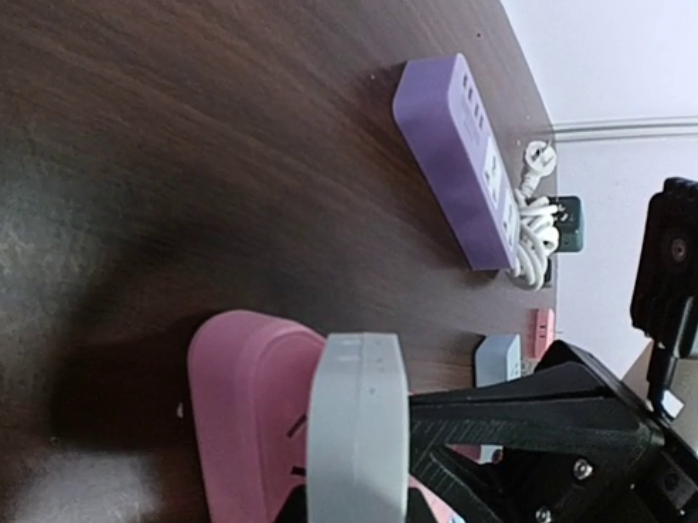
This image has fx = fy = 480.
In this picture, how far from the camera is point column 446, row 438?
12.9 centimeters.
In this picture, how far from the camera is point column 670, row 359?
13.4 centimeters.
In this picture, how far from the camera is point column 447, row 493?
13.5 centimeters.
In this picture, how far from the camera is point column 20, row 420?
8.4 centimeters.
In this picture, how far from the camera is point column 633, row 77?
61.4 centimeters.
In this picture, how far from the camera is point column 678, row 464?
12.0 centimeters.
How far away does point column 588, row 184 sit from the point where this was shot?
81.1 centimeters.
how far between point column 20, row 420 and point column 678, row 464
18.5 centimeters.
